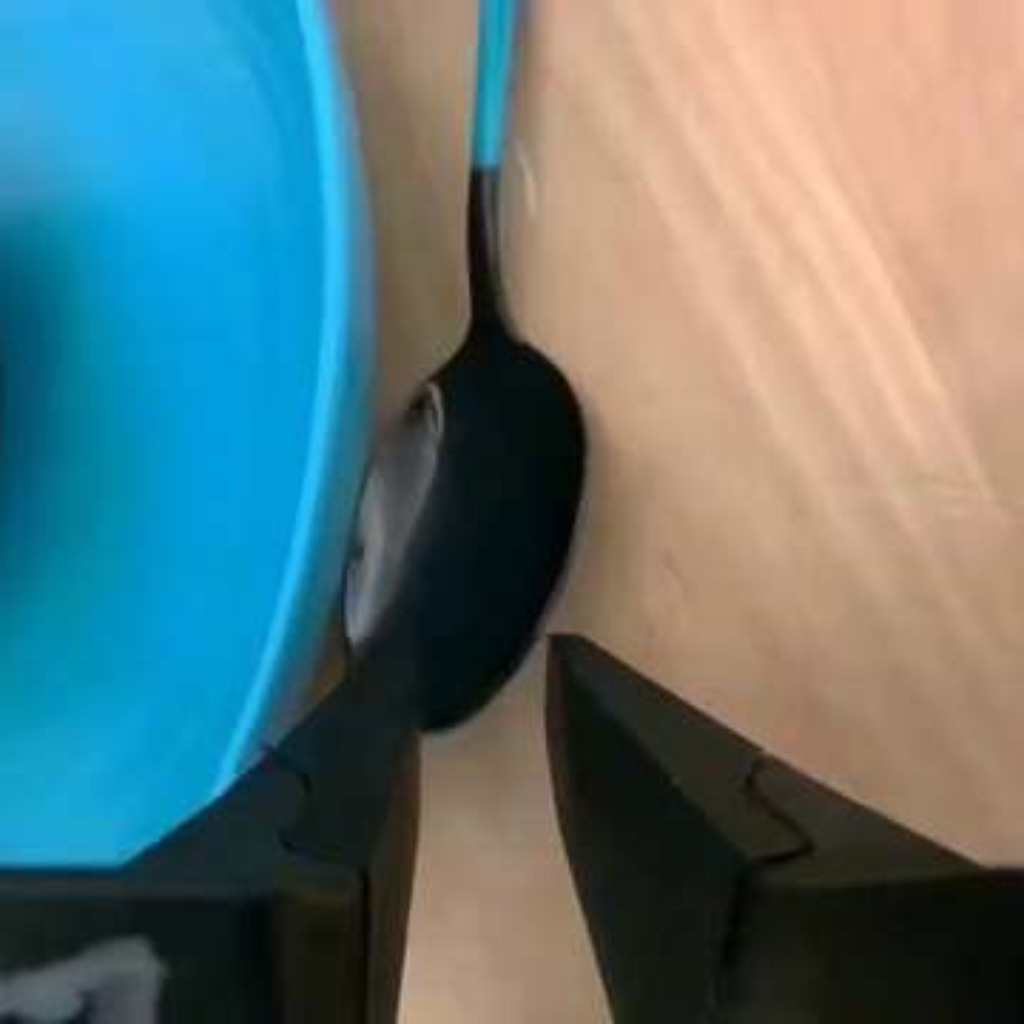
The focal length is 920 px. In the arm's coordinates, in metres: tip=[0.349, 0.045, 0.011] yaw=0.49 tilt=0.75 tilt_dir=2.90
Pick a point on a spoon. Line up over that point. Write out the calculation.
Spoon: at (473, 496)
Spot straight below the gripper: (491, 672)
Gap right in the picture ≈ -0.001 m
Gap up in the picture ≈ 0.021 m
Picture right, in the arm's axes = (cos(yaw), sin(yaw)) = (cos(0.49), sin(0.49)) = (0.882, 0.471)
Picture up, in the arm's axes = (-sin(yaw), cos(yaw)) = (-0.471, 0.882)
Move = gap right · picture right + gap up · picture up = -0.001 · (0.882, 0.471) + 0.021 · (-0.471, 0.882) = (-0.011, 0.018) m
New position = tip + move = (0.349, 0.045) + (-0.011, 0.018) = (0.338, 0.063) m
Length of the move = √((-0.011)² + 0.018²) = 0.021 m
Lined up already (within 0.02 m)? 0.021 ≥ 0.02, so no
